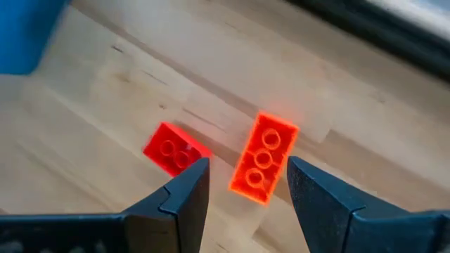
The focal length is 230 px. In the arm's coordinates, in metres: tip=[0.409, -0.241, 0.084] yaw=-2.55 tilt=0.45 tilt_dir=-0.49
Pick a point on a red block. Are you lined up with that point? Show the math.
Red block: at (172, 150)
Where the gripper would land: (261, 154)
Error right in the image: about -0.072 m
Error up in the image: about 0.002 m
Image right, in the arm's axes = (cos(yaw), sin(yaw)) = (cos(-2.55), sin(-2.55)) = (-0.830, -0.558)
Image up, in the arm's axes = (-sin(yaw), cos(yaw)) = (0.558, -0.830)
Move = error right * image right + error up * image up = -0.072 * (-0.830, -0.558) + 0.002 * (0.558, -0.830) = (0.061, 0.039) m
New position = tip + move = (0.409, -0.241) + (0.061, 0.039) = (0.470, -0.202) m
Distance to move = sqrt(0.061^2 + 0.039^2) = 0.072 m
Lined up (within 0.02 m)? 0.072 >= 0.02, so no
